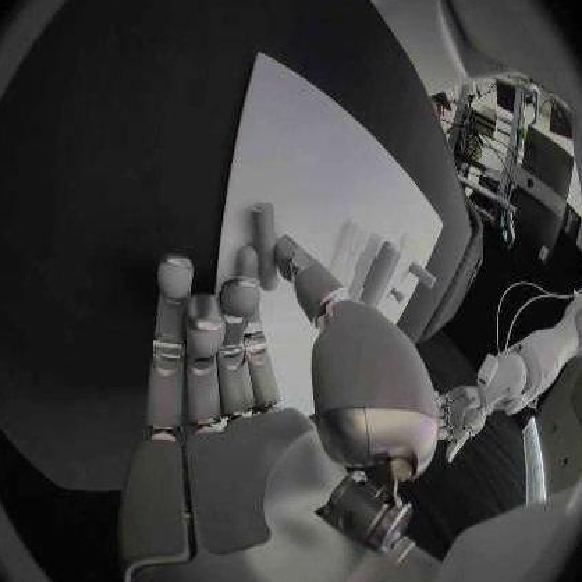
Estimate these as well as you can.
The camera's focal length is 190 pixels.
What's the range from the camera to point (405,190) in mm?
196 mm.

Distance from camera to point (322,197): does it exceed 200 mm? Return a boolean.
False

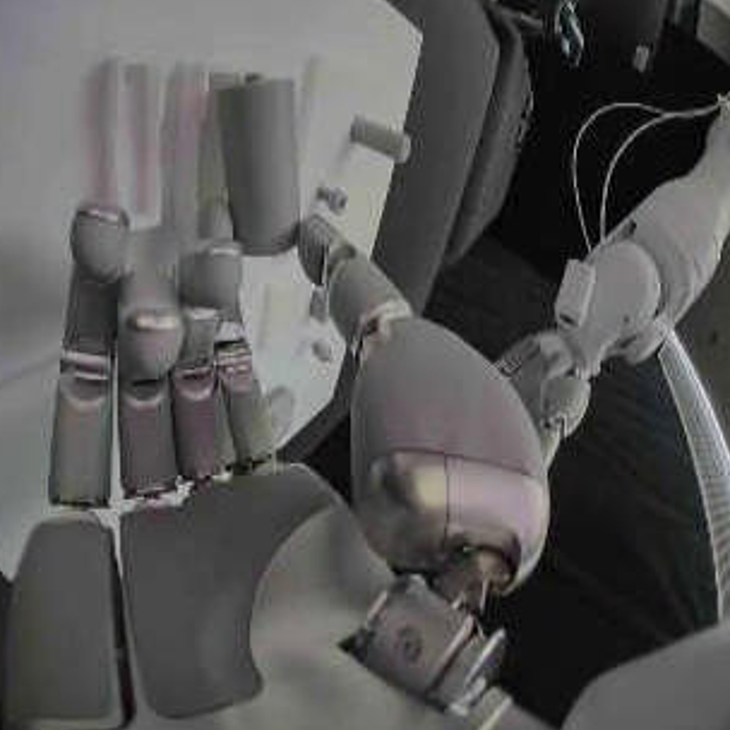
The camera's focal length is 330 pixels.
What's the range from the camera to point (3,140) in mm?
48 mm.

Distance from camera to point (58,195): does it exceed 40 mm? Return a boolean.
True

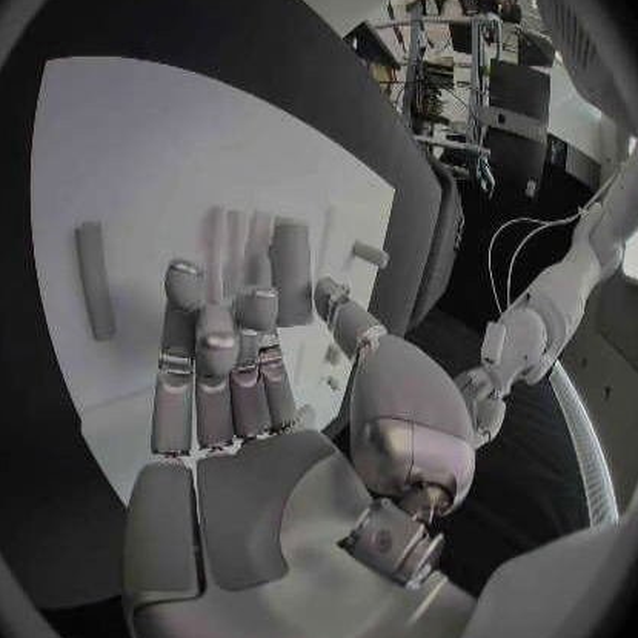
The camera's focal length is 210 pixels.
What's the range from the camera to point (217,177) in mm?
110 mm.

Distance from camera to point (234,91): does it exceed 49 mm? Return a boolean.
True

